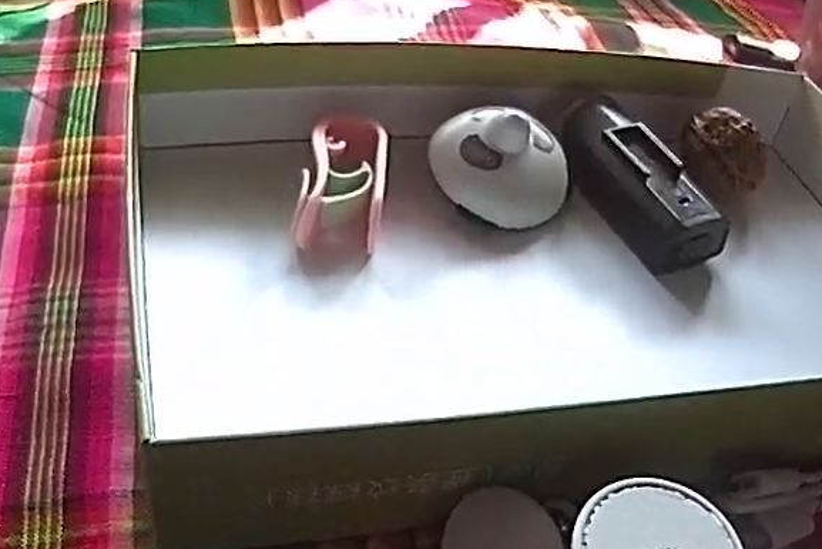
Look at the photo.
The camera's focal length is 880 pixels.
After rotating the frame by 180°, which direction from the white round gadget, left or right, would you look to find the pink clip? Right
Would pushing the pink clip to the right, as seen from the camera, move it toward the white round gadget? Yes
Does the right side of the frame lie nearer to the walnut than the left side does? Yes
